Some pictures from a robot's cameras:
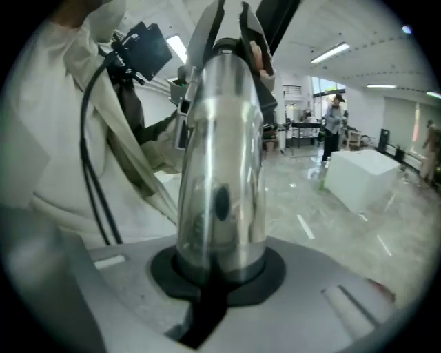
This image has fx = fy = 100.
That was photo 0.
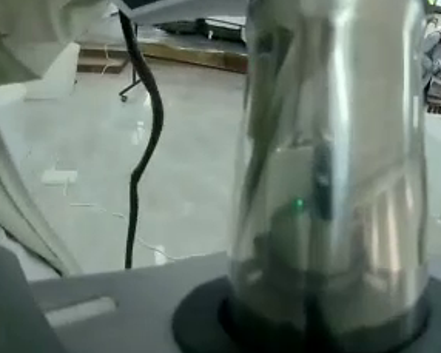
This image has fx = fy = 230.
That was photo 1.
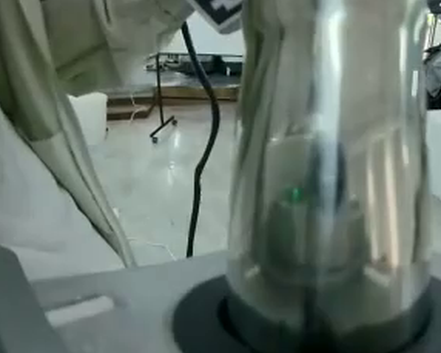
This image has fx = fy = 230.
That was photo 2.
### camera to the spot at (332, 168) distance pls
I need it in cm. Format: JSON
{"result_cm": 6}

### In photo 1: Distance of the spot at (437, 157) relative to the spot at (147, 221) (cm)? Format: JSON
{"result_cm": 172}

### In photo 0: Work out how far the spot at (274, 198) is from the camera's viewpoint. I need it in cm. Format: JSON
{"result_cm": 133}

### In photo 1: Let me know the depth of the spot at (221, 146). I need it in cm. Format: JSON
{"result_cm": 178}

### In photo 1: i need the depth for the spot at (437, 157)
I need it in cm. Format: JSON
{"result_cm": 104}

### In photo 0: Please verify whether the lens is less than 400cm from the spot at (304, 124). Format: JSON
{"result": true}

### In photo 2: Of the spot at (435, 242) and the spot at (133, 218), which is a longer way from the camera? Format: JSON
{"result": "spot at (133, 218)"}

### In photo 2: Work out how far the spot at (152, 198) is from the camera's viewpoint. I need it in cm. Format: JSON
{"result_cm": 164}

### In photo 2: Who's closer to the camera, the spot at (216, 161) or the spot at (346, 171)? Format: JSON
{"result": "spot at (346, 171)"}

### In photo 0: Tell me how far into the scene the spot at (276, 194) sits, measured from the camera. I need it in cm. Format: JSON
{"result_cm": 138}

